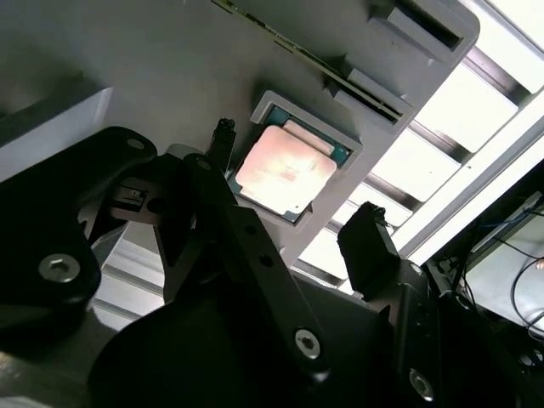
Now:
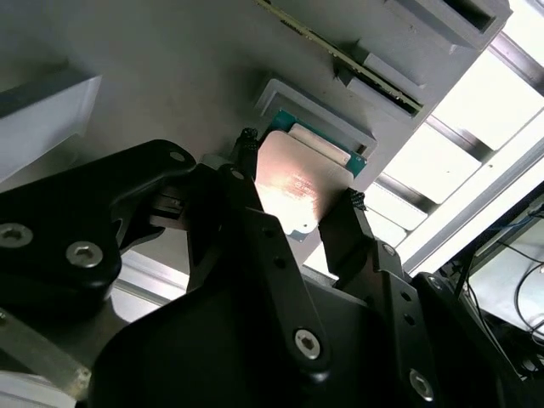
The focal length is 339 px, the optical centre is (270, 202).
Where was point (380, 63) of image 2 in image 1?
[362, 77]
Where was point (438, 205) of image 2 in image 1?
[422, 203]
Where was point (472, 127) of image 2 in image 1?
[451, 132]
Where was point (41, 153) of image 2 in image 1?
hidden
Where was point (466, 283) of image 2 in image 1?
[462, 279]
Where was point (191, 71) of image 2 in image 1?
[194, 83]
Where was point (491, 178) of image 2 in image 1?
[470, 178]
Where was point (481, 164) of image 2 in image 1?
[460, 165]
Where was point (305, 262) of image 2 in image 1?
[300, 255]
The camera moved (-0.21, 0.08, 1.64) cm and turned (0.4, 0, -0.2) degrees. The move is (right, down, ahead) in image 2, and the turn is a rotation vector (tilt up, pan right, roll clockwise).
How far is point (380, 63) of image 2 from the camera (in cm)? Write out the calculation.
In image 1: (362, 77)
Lens distortion: small
Corrected for the turn = (362, 77) rotated by (-0.4, 0, 0.2) degrees = (362, 80)
Shift in x = 362 - 380 = -18 px
Pixels from centre = 362 - 270 = 92 px
Depth = (focal length * move right - pixels from centre * move ahead) / shift = (339 * (-0.21) - 92 * 1.64) / (-18) = (-71.19 - 150.88) / (-18) = -222.07 / (-18) = 12.3 cm
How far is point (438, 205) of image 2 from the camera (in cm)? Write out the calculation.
In image 1: (422, 203)
Lens distortion: small
Corrected for the turn = (422, 203) rotated by (-0.4, 0, 0.2) degrees = (422, 206)
Shift in x = 422 - 438 = -16 px
Pixels from centre = 422 - 270 = 152 px
Depth = (focal length * move right - pixels from centre * move ahead) / shift = (339 * (-0.21) - 152 * 1.64) / (-16) = (-71.19 - 249.28) / (-16) = -320.47 / (-16) = 20.0 cm
